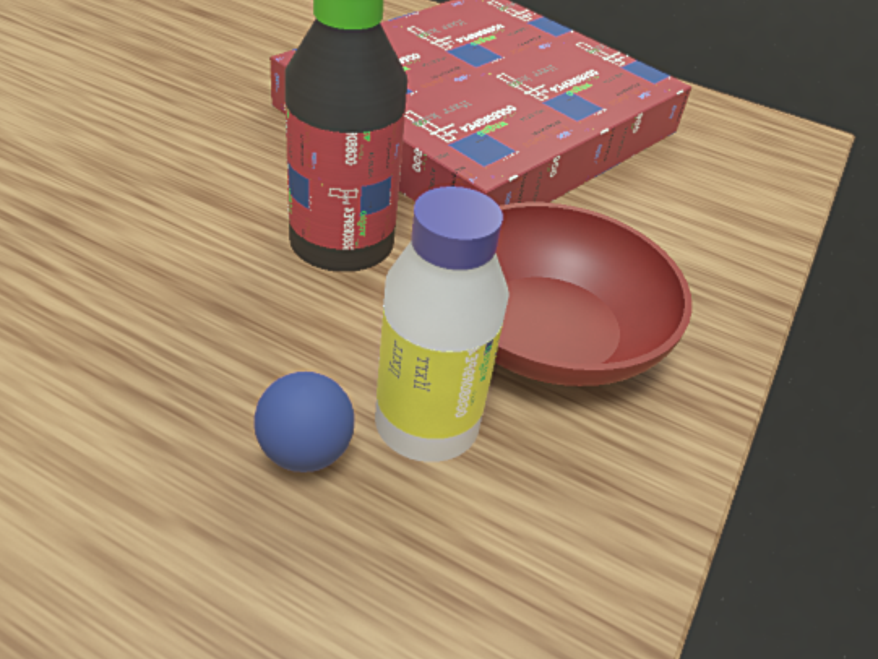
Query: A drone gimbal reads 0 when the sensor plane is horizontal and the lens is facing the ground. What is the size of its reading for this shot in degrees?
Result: 47 degrees.
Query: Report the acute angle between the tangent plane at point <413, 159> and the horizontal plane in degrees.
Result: 90 degrees.
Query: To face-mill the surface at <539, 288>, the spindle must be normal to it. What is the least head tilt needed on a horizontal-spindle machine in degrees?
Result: 90 degrees.
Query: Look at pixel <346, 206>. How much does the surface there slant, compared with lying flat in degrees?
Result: 90 degrees.
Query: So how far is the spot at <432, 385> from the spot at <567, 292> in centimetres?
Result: 14 cm.
